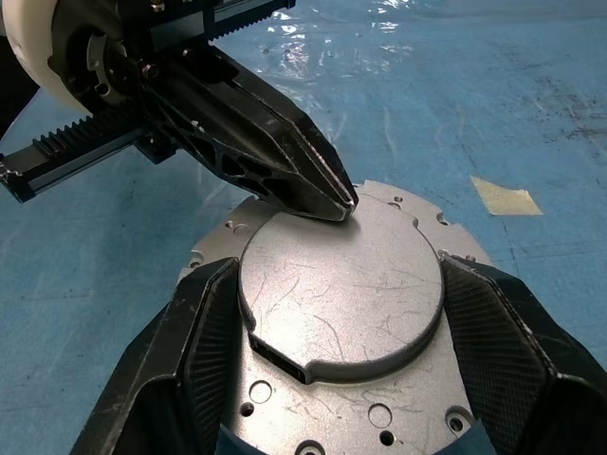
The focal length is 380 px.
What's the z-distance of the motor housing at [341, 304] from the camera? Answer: 9.1 centimeters
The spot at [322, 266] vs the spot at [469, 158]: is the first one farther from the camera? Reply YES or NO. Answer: NO
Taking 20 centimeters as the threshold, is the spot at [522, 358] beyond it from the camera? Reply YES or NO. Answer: NO
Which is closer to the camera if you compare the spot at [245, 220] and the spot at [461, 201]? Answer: The spot at [245, 220]
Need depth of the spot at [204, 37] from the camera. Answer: 11.9 centimeters
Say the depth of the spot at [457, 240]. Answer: 11.2 centimeters
